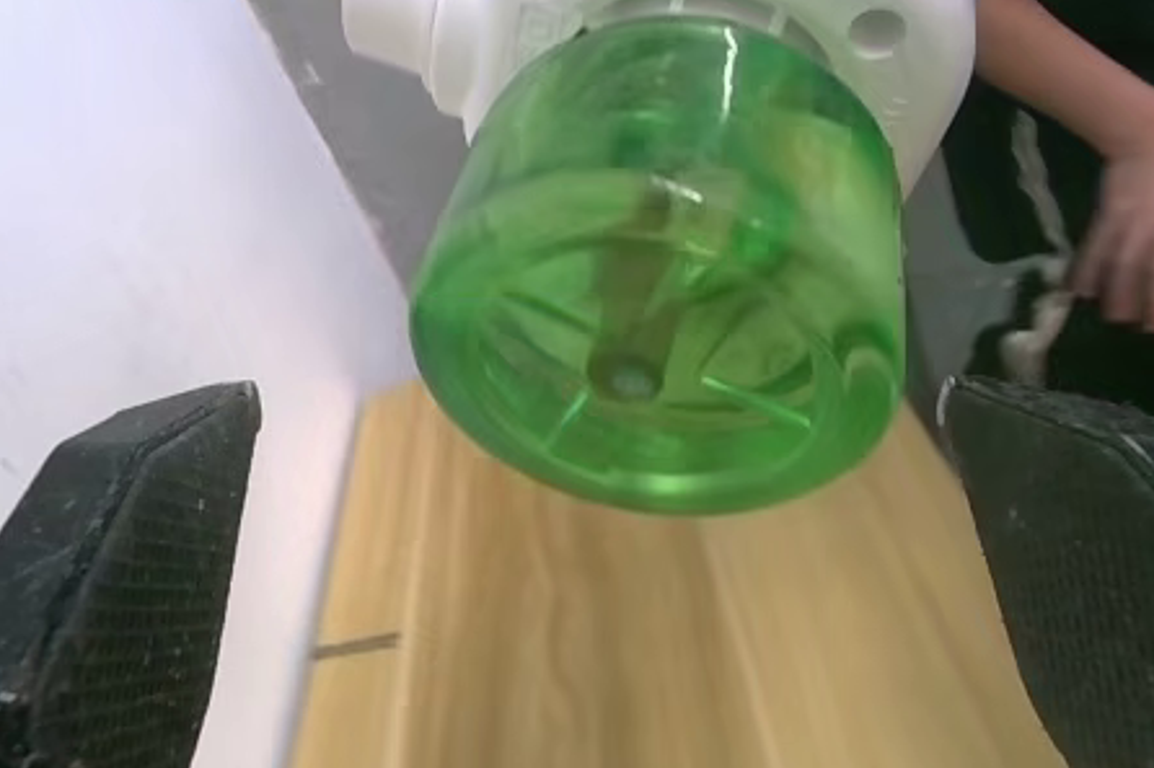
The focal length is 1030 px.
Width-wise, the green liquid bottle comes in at 0.047 meters.
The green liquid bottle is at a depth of 0.107 meters.
